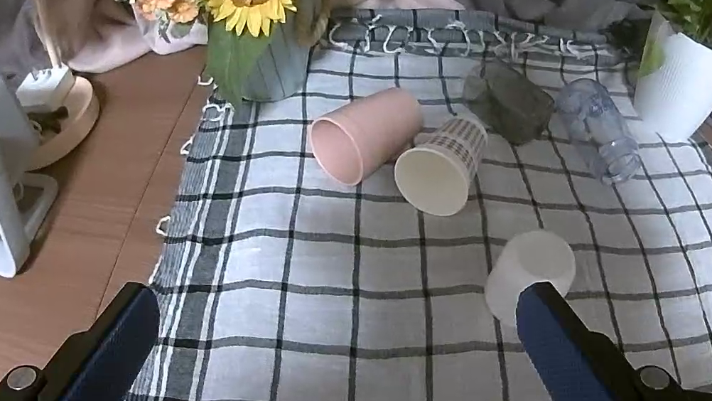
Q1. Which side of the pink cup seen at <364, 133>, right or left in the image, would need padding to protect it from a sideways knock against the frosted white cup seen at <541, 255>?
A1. Right.

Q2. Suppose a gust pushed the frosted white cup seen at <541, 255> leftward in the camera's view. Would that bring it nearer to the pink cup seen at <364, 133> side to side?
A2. Yes.

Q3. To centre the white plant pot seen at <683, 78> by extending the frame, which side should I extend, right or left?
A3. Right.

